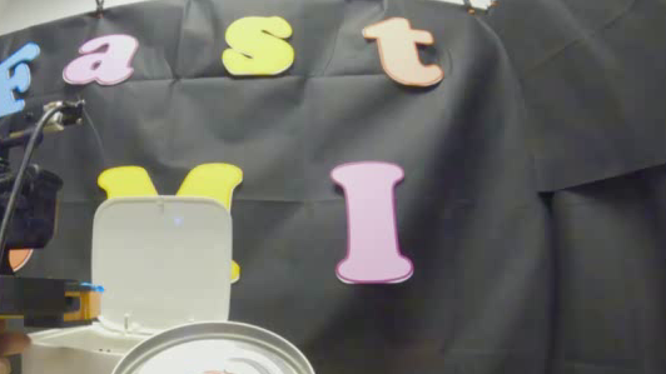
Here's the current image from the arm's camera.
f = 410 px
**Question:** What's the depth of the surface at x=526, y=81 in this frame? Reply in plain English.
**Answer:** In camera coordinates, the surface at x=526, y=81 has a depth of 92.8 centimetres.

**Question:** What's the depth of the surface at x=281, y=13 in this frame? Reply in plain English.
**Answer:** In camera coordinates, the surface at x=281, y=13 has a depth of 107.1 centimetres.

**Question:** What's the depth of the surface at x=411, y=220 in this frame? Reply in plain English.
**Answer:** In camera coordinates, the surface at x=411, y=220 has a depth of 87.0 centimetres.

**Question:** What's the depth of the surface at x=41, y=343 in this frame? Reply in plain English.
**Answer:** In camera coordinates, the surface at x=41, y=343 has a depth of 26.4 centimetres.

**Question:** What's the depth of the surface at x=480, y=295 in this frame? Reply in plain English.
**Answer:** In camera coordinates, the surface at x=480, y=295 has a depth of 83.2 centimetres.

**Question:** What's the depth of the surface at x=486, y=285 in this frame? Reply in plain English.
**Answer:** In camera coordinates, the surface at x=486, y=285 has a depth of 83.8 centimetres.

